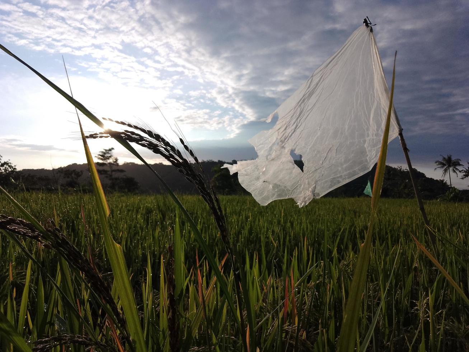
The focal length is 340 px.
Input: The thin bamboo stick is how far from the camera (m)? Answer in JSON.
Output: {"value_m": 1.65}
Input: Work out how far the white plastic sheet is from the camera's viewpoint. Report lengths in m. Answer in JSON.
Output: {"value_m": 1.98}
